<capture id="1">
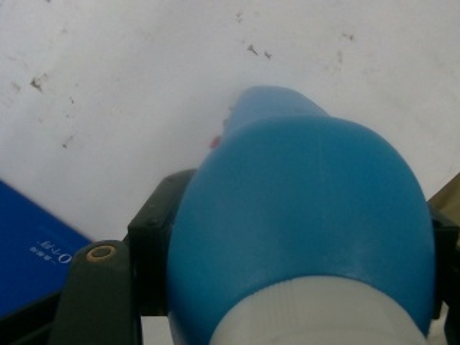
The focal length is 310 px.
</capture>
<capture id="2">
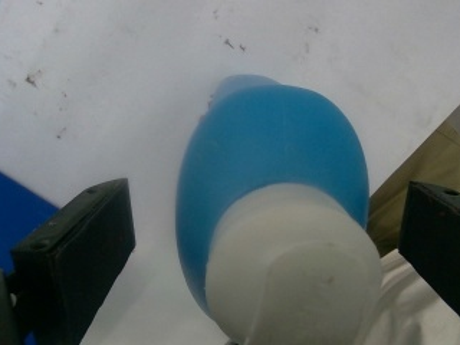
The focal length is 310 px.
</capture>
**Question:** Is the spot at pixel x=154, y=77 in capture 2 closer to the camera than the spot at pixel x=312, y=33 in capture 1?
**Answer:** no

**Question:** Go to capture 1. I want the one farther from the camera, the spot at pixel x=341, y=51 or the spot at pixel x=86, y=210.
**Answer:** the spot at pixel x=86, y=210

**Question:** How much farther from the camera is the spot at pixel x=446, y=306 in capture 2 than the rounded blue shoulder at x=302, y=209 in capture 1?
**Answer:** 25.2 cm

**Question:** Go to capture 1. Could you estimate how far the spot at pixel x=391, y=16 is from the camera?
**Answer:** 17.5 cm

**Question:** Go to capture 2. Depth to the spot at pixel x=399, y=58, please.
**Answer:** 21.2 cm

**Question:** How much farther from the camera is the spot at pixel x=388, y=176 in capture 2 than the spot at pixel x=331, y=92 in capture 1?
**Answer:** 4.3 cm

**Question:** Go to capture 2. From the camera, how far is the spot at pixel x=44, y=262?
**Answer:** 6.1 cm

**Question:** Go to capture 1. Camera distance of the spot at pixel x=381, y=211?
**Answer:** 6.0 cm

